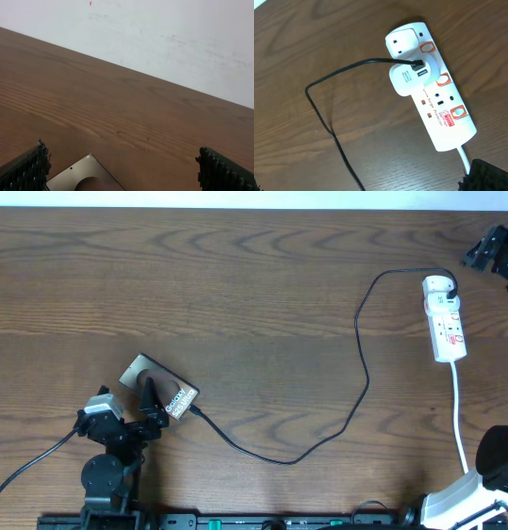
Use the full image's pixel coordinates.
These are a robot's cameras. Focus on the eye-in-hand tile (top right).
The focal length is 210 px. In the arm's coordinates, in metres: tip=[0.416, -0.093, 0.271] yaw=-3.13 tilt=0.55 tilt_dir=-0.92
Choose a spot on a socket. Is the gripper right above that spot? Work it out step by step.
Socket: at (430, 107)
Where the gripper would land: (413, 129)
Error right in the image ≈ 0.028 m
Error up in the image ≈ 0.038 m
Image right, in the arm's axes = (cos(yaw), sin(yaw)) = (cos(-3.13), sin(-3.13)) = (-1.000, -0.012)
Image up, in the arm's axes = (-sin(yaw), cos(yaw)) = (0.012, -1.000)
Move = error right × image right + error up × image up = 0.028 × (-1.000, -0.012) + 0.038 × (0.012, -1.000) = (-0.028, -0.038) m
Goal = tip + move = (0.416, -0.093) + (-0.028, -0.038) = (0.388, -0.131) m
Distance to move = √((-0.028)² + (-0.038)²) = 0.047 m
Lined up (within 0.02 m)? 0.047 ≥ 0.02, so no
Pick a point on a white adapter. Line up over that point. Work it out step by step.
White adapter: at (404, 79)
Where the gripper would land: (413, 129)
Error right in the image ≈ -0.006 m
Error up in the image ≈ 0.079 m
Image right, in the arm's axes = (cos(yaw), sin(yaw)) = (cos(-3.13), sin(-3.13)) = (-1.000, -0.012)
Image up, in the arm's axes = (-sin(yaw), cos(yaw)) = (0.012, -1.000)
Move = error right × image right + error up × image up = -0.006 × (-1.000, -0.012) + 0.079 × (0.012, -1.000) = (0.007, -0.079) m
Goal = tip + move = (0.416, -0.093) + (0.007, -0.079) = (0.423, -0.172) m
Distance to move = √(0.007² + (-0.079)²) = 0.079 m
Lined up already (within 0.02 m)? 0.079 ≥ 0.02, so no
